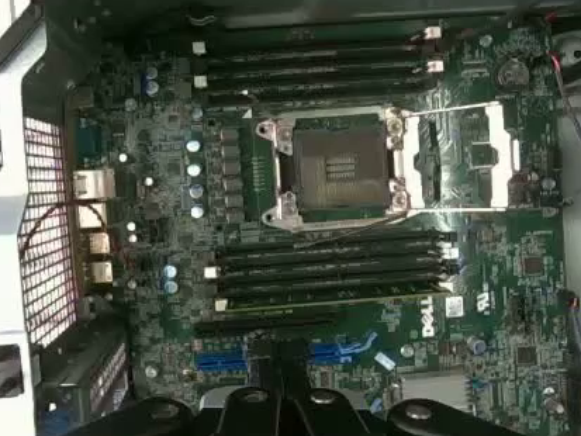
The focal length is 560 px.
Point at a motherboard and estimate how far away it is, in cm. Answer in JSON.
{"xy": [342, 186], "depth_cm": 35.1}
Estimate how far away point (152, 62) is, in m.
0.35
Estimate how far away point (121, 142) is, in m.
0.35
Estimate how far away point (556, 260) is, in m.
0.36
